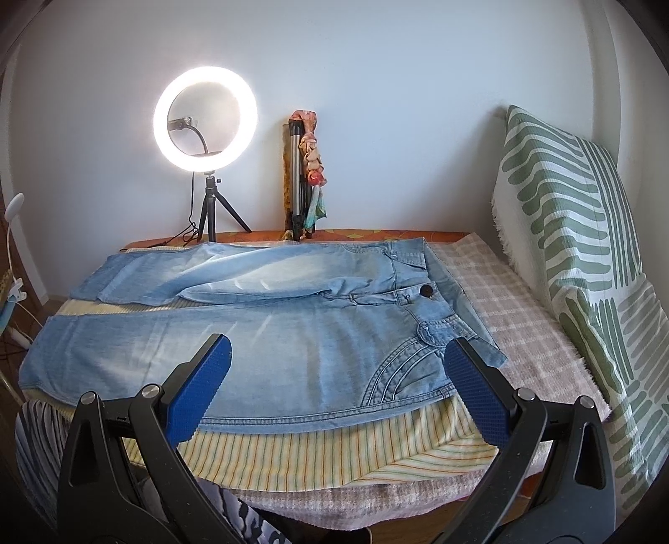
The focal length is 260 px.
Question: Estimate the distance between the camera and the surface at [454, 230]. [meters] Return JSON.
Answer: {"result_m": 0.727}

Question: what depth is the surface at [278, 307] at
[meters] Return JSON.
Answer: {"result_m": 0.421}

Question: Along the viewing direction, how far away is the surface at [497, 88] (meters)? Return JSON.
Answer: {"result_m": 0.485}

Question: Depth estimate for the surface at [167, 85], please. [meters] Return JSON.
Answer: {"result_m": 0.434}

